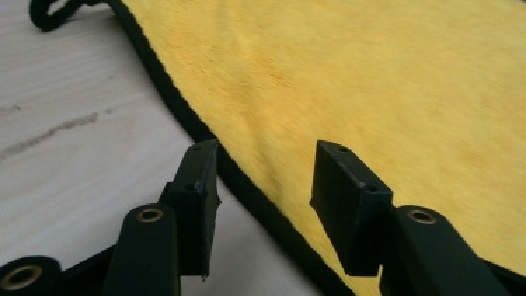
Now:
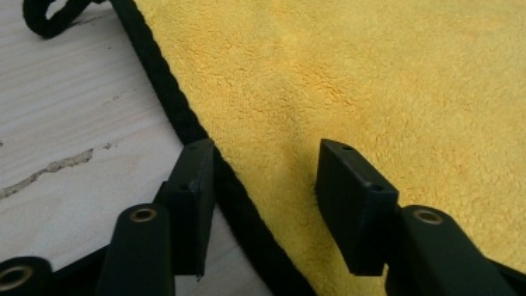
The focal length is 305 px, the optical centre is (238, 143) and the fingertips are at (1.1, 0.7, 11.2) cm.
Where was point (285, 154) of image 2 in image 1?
[246, 118]
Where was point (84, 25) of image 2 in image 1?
[78, 22]
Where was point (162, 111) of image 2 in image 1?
[151, 87]
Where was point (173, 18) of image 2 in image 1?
[155, 21]
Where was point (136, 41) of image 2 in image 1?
[131, 35]
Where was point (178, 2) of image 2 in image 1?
[158, 8]
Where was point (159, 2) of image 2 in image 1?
[144, 7]
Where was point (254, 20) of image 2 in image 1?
[216, 25]
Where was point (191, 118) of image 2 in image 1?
[175, 92]
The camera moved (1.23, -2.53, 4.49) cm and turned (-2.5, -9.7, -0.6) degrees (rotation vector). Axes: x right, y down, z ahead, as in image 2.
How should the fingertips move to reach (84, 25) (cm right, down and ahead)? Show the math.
In image 1: (78, 22)
Lens distortion: small
With the camera's turn undone = (78, 22) rotated by (2.5, 9.7, 0.6) degrees = (138, 14)
Disparity in x = 138 − 84 = 54 px
Pixels from centre = 138 − 238 = -100 px
Depth = (focal length × move right − pixels from centre × move ahead) ÷ disparity = (305 × 1.23 − (-100) × 4.49) ÷ 54 = (375.15 − (-449)) ÷ 54 = 824.15 ÷ 54 = 15.3 cm
Right of the camera = (x − centre x) × depth ÷ focal length = (84 − 238) × 15.3 ÷ 305 = -7.7 cm
Down from the camera = (y − centre y) × depth ÷ focal length = (25 − 143) × 15.3 ÷ 305 = -5.9 cm
Offset = (right, down, depth) − fingertips = (-7.7, -5.9, 15.3) − (1.1, 0.7, 11.2) = (-8.8, -6.6, 4.1) cm
Between the fingers? no
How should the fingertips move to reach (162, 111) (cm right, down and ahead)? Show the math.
In image 1: (151, 87)
Lens distortion: small
With the camera's turn undone = (151, 87) rotated by (2.5, 9.7, 0.6) degrees = (205, 75)
Disparity in x = 205 − 162 = 43 px
Pixels from centre = 205 − 238 = -33 px
Depth = (focal length × move right − pixels from centre × move ahead) ÷ disparity = (305 × 1.23 − (-33) × 4.49) ÷ 43 = (375.15 − (-148.17)) ÷ 43 = 523.32 ÷ 43 = 12.2 cm
Right of the camera = (x − centre x) × depth ÷ focal length = (162 − 238) × 12.2 ÷ 305 = -3.0 cm
Down from the camera = (y − centre y) × depth ÷ focal length = (111 − 143) × 12.2 ÷ 305 = -1.3 cm
Offset = (right, down, depth) − fingertips = (-3.0, -1.3, 12.2) − (1.1, 0.7, 11.2) = (-4.1, -2.0, 1.0) cm
Between the fingers? maybe
